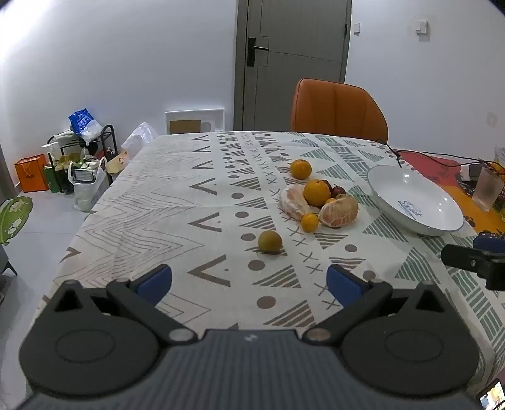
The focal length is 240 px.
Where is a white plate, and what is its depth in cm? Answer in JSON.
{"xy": [442, 202], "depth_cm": 34.6}
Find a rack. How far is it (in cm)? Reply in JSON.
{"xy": [79, 158], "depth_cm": 151.7}
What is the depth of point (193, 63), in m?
1.432
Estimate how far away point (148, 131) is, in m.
1.513
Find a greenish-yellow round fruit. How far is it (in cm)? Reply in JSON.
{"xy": [270, 241], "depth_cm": 26.2}
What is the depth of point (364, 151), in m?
0.561
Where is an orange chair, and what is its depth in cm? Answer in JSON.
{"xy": [338, 109], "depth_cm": 87.6}
